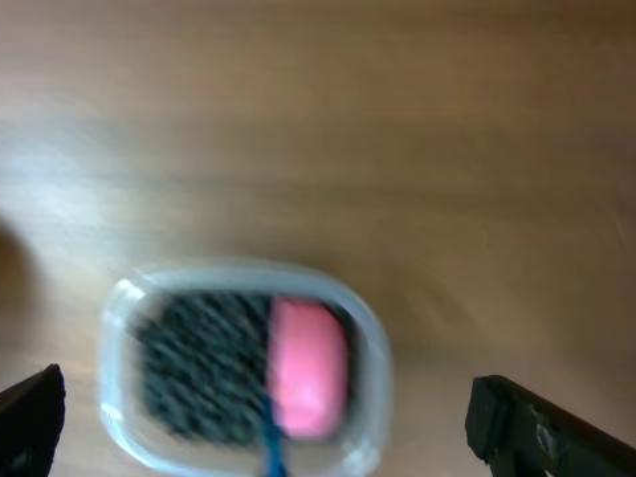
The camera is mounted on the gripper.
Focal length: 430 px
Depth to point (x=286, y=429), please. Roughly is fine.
roughly 9 in

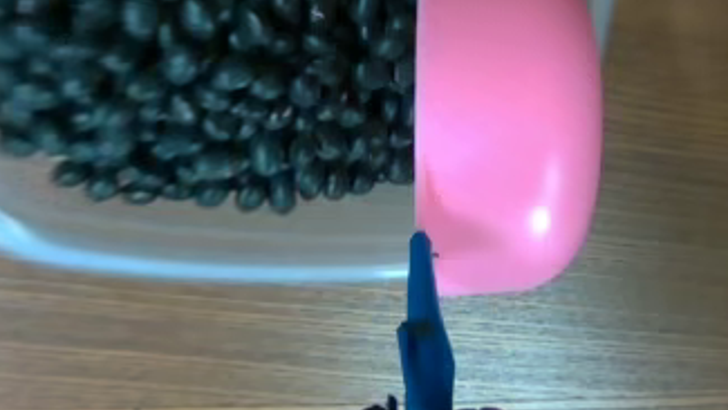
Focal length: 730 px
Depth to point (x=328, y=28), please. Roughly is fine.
roughly 7 in

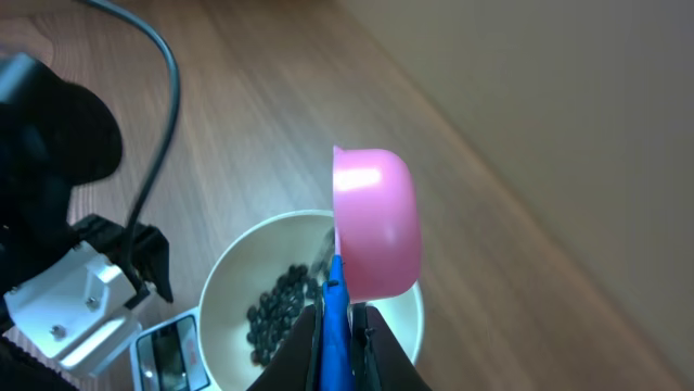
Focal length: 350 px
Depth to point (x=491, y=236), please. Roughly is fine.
roughly 17 in

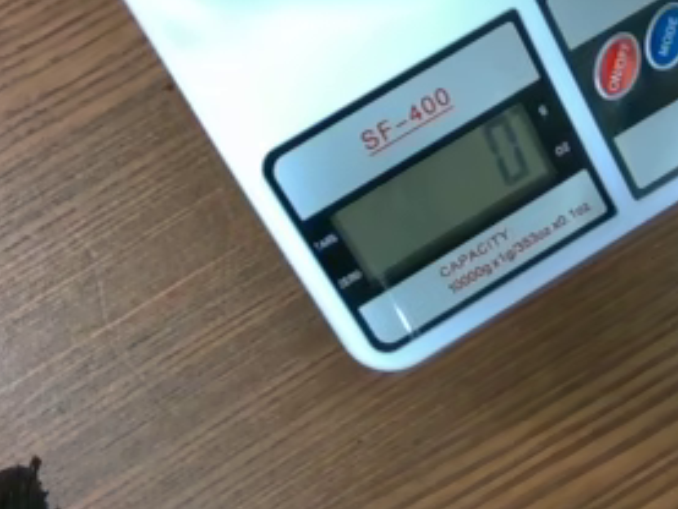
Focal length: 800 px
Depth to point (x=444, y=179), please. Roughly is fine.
roughly 7 in

